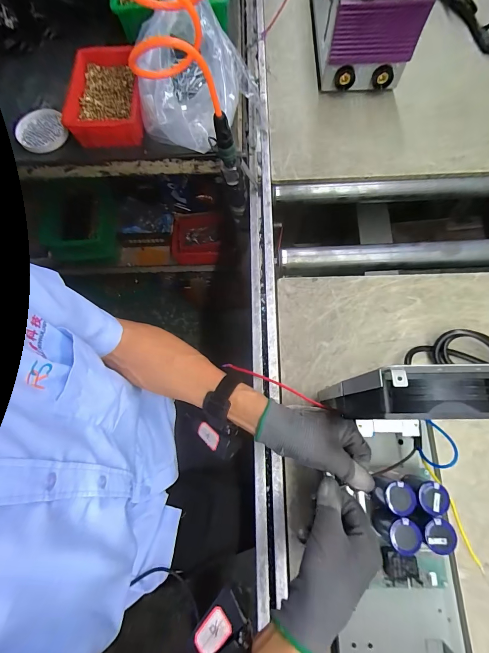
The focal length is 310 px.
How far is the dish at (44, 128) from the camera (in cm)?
62.1
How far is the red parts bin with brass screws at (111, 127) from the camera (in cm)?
60.8
